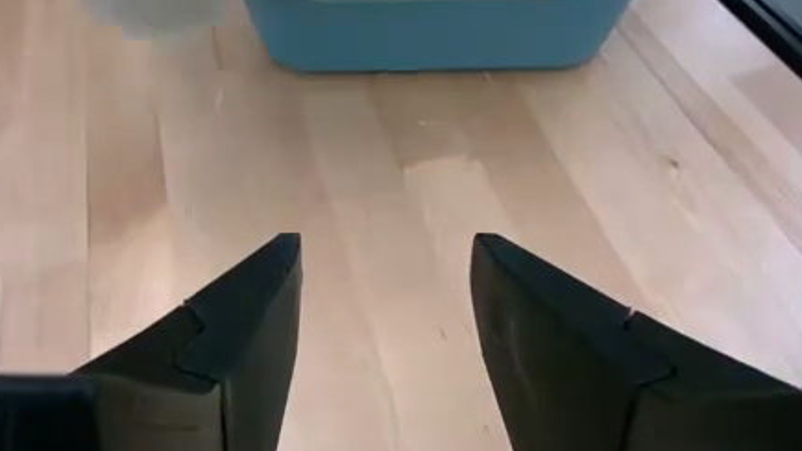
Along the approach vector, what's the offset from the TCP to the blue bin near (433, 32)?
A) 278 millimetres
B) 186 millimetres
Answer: A)
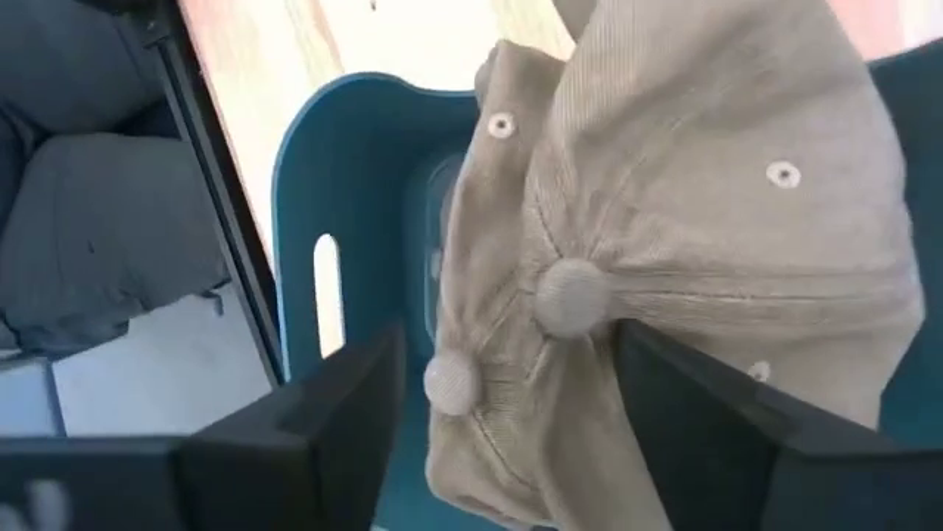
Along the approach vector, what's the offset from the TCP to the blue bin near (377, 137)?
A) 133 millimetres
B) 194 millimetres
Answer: A)
